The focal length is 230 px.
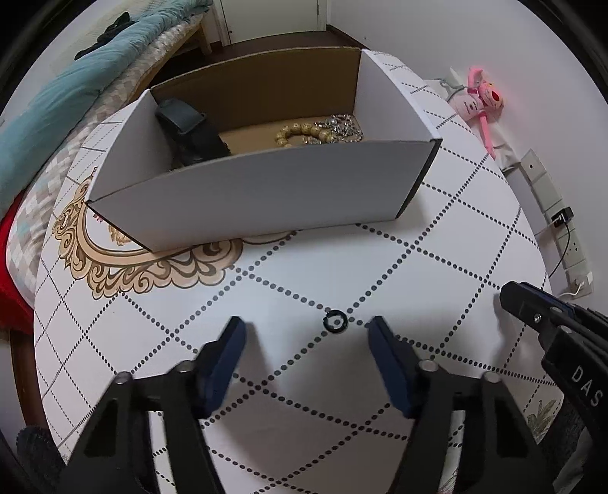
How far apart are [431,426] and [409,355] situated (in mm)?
37

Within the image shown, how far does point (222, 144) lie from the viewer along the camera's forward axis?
0.493 feet

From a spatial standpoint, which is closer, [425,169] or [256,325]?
[425,169]

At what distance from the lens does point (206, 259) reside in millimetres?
139

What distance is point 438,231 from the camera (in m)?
0.140

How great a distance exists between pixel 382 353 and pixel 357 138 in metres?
0.159

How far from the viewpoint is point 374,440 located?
0.098 m

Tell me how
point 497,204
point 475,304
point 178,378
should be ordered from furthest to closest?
point 497,204
point 475,304
point 178,378

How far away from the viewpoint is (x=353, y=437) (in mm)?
99

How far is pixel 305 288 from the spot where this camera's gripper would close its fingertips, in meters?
0.017

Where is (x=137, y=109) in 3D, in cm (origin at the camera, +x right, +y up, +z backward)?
(-12.1, 10.7, -10.8)

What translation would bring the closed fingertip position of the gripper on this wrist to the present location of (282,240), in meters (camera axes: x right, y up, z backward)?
(-0.014, 0.046, -0.011)

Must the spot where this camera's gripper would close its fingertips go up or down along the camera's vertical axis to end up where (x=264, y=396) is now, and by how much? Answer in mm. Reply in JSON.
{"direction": "down", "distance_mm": 41}

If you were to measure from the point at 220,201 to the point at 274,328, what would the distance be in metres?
0.073

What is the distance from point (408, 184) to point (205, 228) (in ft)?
0.376

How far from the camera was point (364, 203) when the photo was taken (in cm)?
12.3

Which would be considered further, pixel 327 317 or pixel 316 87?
pixel 316 87

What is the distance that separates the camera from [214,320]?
12.6 cm

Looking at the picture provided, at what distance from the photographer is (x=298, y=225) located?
0.452ft

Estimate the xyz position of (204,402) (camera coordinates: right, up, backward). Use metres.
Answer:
(-0.034, -0.048, -0.062)

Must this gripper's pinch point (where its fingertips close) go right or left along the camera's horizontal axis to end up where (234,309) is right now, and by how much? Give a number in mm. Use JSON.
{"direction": "left", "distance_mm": 41}

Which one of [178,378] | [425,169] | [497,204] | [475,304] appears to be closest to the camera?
[178,378]

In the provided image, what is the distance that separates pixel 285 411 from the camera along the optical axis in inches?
4.20

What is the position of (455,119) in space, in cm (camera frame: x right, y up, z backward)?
(16.9, 15.6, -18.7)

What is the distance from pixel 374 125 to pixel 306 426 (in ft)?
0.651

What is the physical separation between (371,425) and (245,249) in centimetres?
12.9

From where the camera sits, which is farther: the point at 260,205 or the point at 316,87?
the point at 316,87
